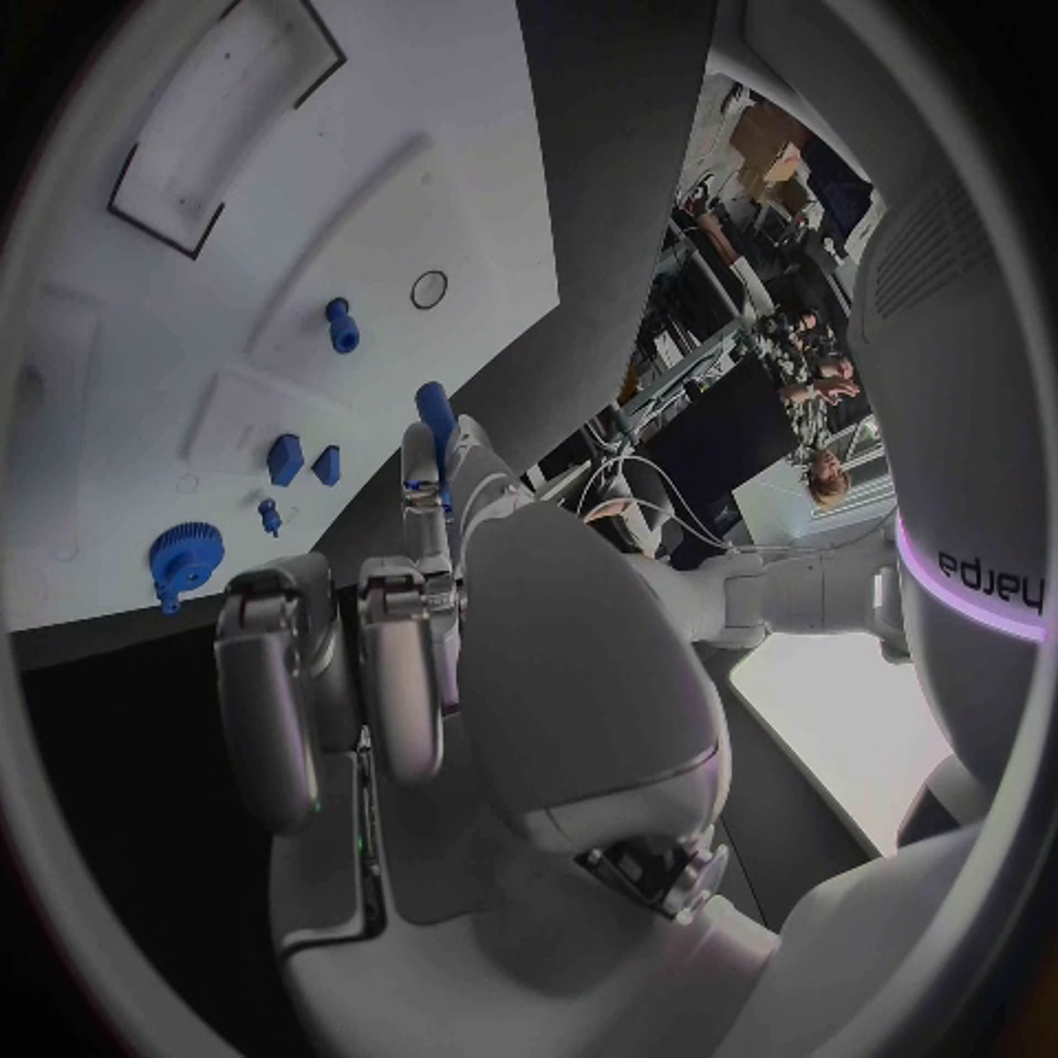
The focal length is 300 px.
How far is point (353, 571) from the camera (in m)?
0.471
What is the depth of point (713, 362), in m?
1.105
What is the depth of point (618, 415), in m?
1.035
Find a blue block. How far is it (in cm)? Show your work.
Location: (285, 461)
Edges: (285, 435), (285, 486)
Size in the image = 486 − 435 = 51 px
Real size ≈ 2.5 cm
Depth = focal length × real size ÷ size in the image = 300 × 2.5 ÷ 51 = 14.7 cm
